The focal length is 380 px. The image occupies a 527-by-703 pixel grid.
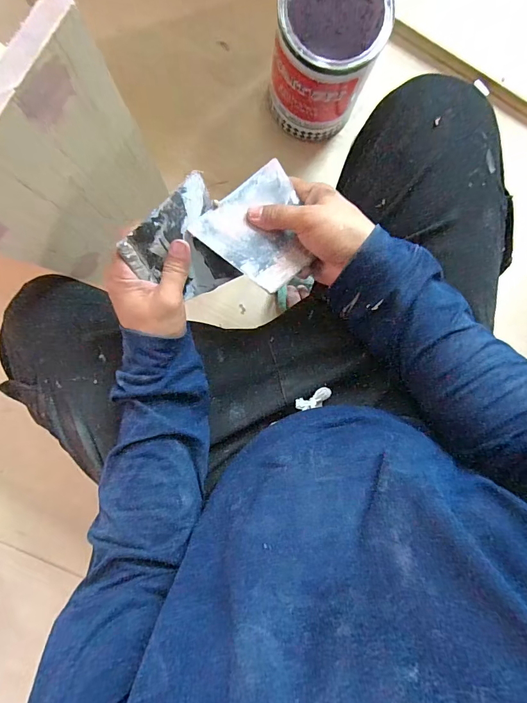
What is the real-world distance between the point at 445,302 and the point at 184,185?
269 mm

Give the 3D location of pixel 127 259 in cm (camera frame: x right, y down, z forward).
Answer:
(-12.3, -8.4, 34.9)

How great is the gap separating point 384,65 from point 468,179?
1.699ft

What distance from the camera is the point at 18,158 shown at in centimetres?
29.2

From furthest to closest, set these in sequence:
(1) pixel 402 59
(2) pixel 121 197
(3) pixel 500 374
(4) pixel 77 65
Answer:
(1) pixel 402 59
(2) pixel 121 197
(3) pixel 500 374
(4) pixel 77 65

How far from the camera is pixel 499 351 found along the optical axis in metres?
0.359

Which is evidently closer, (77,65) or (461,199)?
(77,65)

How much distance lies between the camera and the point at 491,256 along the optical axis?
1.273 feet

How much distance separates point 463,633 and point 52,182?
0.462 metres

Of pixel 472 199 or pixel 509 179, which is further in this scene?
pixel 509 179

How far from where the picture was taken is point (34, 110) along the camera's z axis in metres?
0.280

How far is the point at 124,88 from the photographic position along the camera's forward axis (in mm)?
715

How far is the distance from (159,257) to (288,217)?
0.421 feet

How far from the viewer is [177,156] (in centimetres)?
74.7

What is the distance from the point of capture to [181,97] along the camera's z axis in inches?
28.88

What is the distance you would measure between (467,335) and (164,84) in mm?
717

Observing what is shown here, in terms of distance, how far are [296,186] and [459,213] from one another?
15.9 cm

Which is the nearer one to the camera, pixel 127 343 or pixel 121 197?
pixel 127 343

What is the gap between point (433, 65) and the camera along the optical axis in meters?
0.723

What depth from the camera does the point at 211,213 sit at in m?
0.370

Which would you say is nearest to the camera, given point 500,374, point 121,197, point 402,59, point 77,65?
point 77,65

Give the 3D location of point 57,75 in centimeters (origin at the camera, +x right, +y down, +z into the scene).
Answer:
(-15.0, -20.1, 28.0)

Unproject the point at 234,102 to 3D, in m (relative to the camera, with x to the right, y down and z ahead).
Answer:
(-0.056, -0.474, 0.733)
